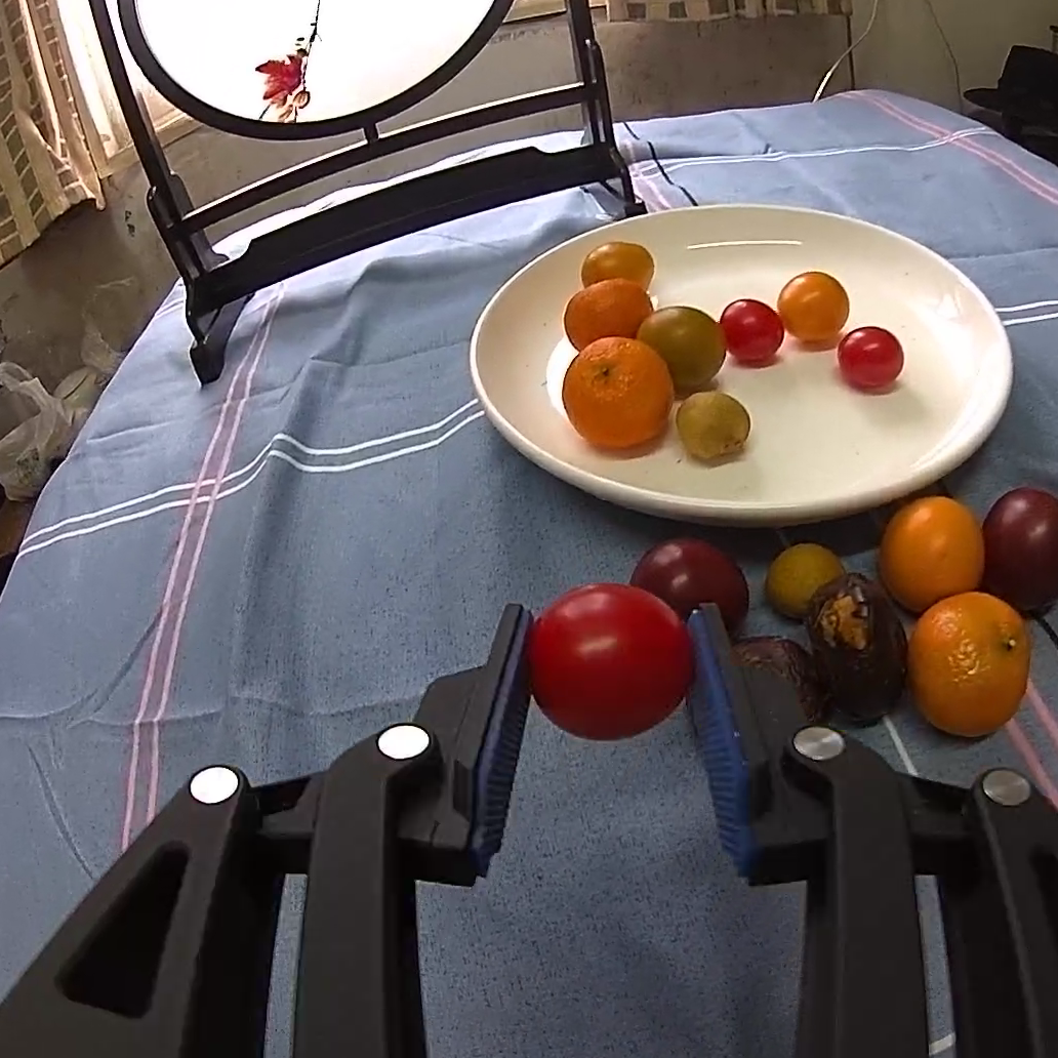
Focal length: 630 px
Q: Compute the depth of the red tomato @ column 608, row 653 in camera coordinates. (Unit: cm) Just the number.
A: 10.3
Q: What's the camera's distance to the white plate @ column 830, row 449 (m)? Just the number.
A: 0.250
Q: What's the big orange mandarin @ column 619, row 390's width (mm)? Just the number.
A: 45
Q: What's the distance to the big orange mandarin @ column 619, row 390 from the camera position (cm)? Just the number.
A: 24.3
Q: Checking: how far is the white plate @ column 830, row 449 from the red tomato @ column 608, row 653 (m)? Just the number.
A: 0.177
